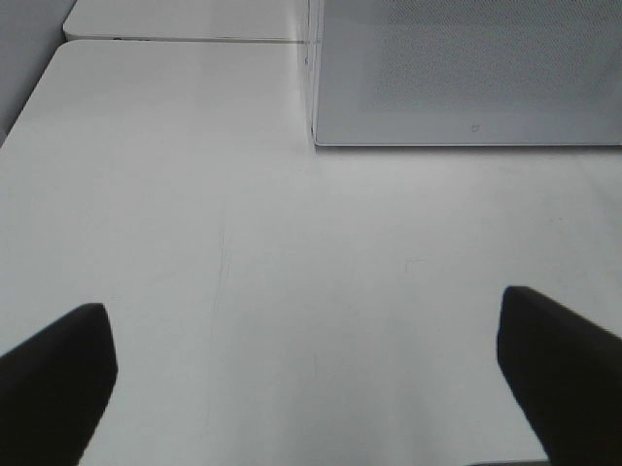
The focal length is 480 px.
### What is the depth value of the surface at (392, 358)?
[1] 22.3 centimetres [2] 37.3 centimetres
[2]

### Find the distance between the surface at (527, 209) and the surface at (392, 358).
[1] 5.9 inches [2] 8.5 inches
[2]

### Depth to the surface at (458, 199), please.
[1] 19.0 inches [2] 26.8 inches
[1]

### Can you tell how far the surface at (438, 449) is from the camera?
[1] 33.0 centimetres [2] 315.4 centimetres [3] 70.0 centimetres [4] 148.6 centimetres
[1]

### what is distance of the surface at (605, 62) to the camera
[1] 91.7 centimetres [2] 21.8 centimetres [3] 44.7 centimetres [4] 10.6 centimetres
[3]

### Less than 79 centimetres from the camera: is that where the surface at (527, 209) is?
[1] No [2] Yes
[2]

